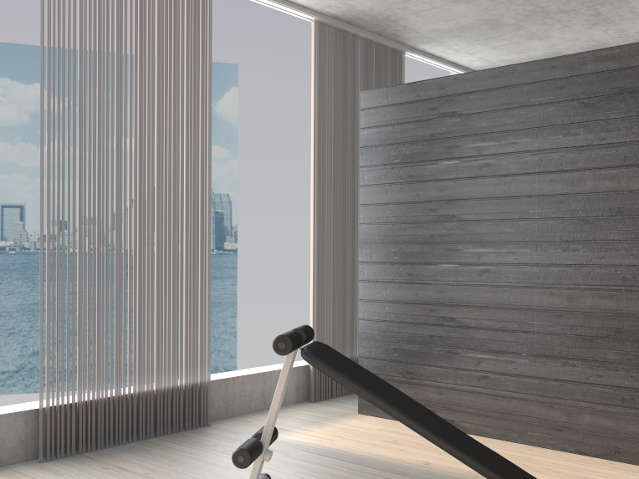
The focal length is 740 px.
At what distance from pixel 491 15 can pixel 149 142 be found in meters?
2.63

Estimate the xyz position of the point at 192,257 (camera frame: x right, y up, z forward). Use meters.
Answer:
(-0.77, -0.11, 4.50)

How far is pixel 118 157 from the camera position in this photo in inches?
161

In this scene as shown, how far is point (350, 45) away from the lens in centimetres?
561

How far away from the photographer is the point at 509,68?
13.8 feet

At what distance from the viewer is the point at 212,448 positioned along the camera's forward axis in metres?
4.02

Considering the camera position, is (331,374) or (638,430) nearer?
(331,374)

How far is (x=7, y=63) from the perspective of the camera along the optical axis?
1238 inches

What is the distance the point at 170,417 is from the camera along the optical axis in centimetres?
433

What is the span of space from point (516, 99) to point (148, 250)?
225 cm

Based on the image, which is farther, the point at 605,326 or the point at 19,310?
the point at 19,310

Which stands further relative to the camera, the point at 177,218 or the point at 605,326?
the point at 177,218

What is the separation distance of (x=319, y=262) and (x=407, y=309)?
3.01ft

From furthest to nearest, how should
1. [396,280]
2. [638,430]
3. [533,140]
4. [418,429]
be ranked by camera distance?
[396,280] > [533,140] > [638,430] > [418,429]

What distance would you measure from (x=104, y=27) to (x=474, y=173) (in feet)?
7.29

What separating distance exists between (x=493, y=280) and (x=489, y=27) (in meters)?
2.26

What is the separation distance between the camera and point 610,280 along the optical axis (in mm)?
3805

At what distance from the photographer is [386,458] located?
3.82m

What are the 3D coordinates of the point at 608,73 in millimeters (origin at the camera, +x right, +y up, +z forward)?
(1499, 858, 3836)

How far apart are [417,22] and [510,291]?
232cm

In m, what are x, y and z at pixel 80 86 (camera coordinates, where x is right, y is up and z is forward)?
(-1.25, 0.80, 3.94)

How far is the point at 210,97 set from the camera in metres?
4.59

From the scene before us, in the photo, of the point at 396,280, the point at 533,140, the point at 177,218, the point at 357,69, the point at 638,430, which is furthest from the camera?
the point at 357,69
